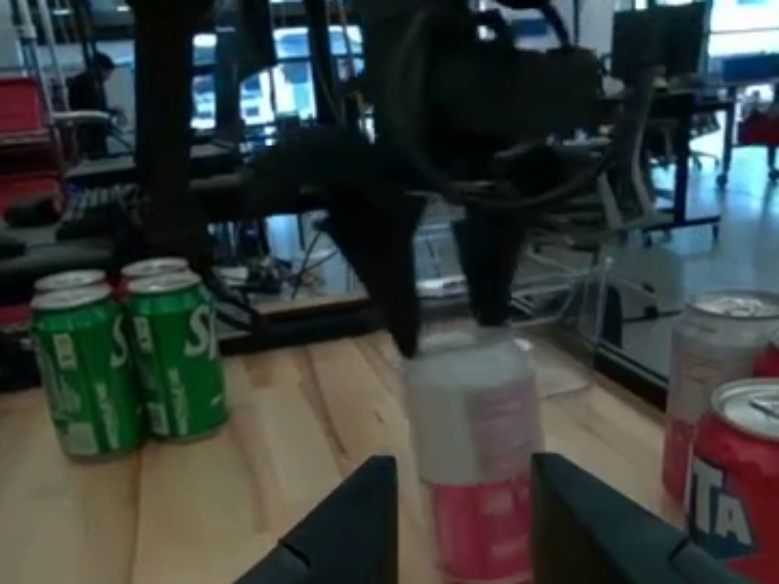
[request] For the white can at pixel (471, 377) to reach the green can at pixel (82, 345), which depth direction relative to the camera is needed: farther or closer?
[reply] farther
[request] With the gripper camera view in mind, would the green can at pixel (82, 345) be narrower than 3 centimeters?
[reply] nope
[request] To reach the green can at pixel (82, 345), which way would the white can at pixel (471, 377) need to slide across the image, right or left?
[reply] left
